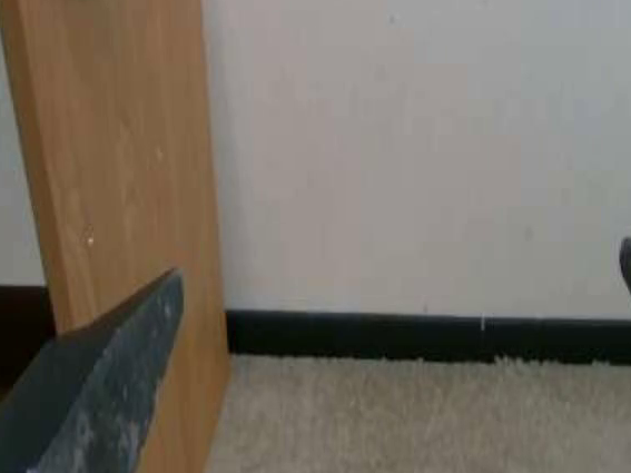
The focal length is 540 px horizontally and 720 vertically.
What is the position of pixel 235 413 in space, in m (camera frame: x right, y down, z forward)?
(-0.101, 0.171, 0.714)

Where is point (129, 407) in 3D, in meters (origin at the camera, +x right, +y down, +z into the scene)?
(-0.034, 0.023, 0.103)

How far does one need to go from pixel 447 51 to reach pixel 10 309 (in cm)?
60.8

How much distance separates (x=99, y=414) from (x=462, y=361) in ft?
2.48

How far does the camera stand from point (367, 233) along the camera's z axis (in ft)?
2.44

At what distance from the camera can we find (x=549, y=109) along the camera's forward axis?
66.2 centimetres

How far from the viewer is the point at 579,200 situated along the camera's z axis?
704 mm

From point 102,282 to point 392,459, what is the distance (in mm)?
402

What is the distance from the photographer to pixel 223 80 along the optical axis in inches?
26.68

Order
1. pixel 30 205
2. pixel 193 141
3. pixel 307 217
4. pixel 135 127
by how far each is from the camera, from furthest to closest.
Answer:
1. pixel 307 217
2. pixel 193 141
3. pixel 135 127
4. pixel 30 205

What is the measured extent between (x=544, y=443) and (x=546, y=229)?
0.21 meters

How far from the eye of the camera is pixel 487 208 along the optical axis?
0.72 metres

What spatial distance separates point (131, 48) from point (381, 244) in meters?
0.41

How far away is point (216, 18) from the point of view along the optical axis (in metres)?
0.65

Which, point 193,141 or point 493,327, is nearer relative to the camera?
point 193,141

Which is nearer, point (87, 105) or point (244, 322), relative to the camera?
point (87, 105)

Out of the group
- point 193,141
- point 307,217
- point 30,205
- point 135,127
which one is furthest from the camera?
point 307,217

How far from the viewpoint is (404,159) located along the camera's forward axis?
2.298 ft

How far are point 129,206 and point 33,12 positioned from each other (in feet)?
0.47

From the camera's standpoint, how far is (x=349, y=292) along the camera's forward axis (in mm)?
781

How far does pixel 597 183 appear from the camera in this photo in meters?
0.69

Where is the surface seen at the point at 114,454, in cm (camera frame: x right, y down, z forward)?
(-3.4, 2.8, 9.7)

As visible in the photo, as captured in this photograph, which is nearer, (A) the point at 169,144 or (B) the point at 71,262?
(B) the point at 71,262
